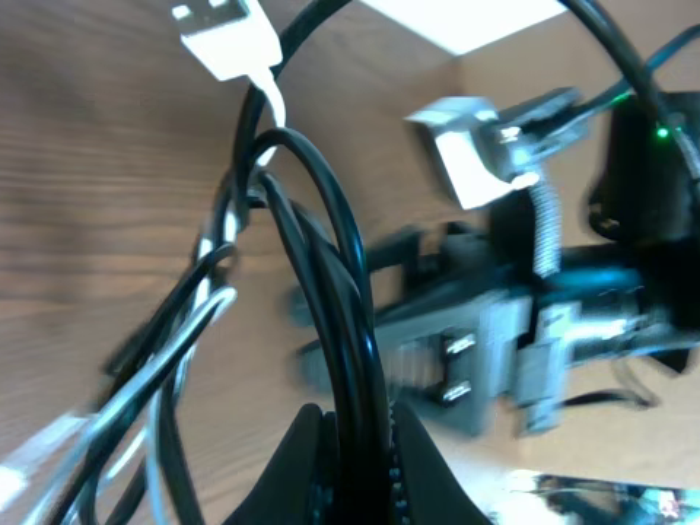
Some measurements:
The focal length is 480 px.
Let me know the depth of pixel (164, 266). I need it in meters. 0.376 m
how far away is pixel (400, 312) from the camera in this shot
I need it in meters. 0.180 m
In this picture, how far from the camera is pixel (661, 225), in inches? 8.0 in
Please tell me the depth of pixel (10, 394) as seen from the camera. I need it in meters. 0.286 m
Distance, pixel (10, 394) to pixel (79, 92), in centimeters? 20.8 cm
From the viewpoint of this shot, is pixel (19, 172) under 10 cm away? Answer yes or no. No
